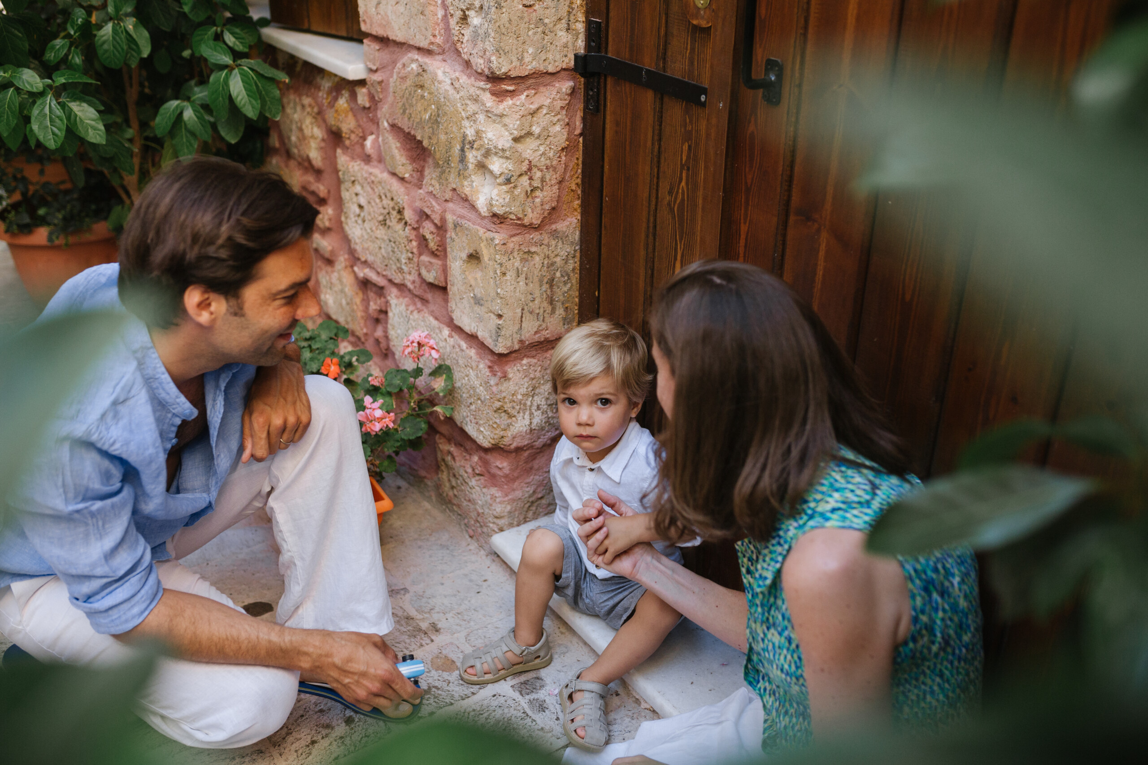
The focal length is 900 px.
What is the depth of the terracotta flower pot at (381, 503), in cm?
244.1
